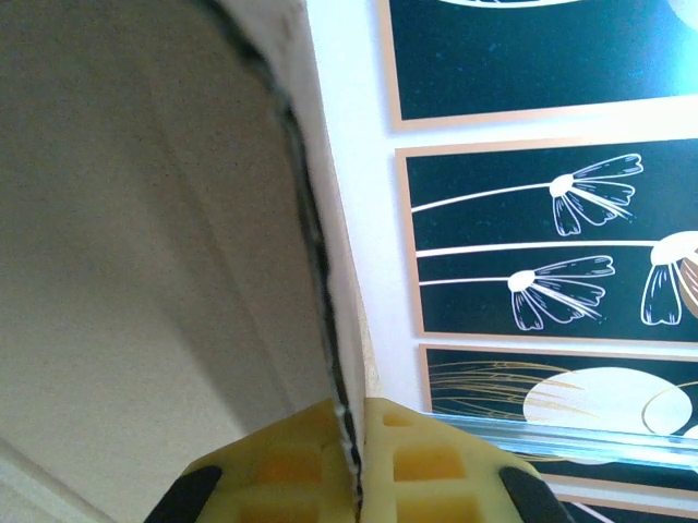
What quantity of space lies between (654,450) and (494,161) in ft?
2.104

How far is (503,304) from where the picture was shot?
0.604m

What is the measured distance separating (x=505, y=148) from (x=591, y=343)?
1.149ft

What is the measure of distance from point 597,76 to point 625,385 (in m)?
0.505

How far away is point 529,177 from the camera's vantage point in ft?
1.525

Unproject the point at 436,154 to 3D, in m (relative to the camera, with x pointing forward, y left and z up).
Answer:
(0.468, -0.097, 0.119)

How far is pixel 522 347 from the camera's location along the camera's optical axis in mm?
656

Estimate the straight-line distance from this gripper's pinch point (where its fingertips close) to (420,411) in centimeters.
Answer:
80.3

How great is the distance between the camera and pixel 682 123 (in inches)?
15.73

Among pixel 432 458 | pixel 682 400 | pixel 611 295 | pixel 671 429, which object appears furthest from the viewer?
pixel 671 429

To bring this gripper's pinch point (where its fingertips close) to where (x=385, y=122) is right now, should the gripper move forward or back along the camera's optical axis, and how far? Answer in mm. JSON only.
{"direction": "forward", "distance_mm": 359}

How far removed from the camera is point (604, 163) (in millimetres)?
440

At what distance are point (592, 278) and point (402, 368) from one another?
1.123 feet

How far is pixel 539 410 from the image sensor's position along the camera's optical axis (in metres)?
0.763

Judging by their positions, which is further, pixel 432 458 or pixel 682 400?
pixel 682 400

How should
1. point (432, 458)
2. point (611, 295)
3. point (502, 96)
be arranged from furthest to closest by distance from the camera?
point (611, 295) > point (502, 96) > point (432, 458)

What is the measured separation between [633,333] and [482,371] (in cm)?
22.6

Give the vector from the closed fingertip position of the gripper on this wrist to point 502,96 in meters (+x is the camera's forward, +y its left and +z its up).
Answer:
(0.319, -0.148, 0.196)

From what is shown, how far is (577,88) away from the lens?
0.396 metres

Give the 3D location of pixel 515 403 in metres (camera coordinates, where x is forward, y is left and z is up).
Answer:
(0.765, -0.300, -0.249)

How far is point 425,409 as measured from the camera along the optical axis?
32.90 inches

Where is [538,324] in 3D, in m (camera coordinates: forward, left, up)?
(0.616, -0.274, -0.086)

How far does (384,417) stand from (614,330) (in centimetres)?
63.5

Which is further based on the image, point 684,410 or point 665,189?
point 684,410

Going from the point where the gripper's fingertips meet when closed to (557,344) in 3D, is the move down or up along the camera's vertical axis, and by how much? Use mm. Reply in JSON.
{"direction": "down", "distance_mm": 86}

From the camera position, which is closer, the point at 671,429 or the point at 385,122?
the point at 385,122

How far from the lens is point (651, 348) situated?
606 millimetres
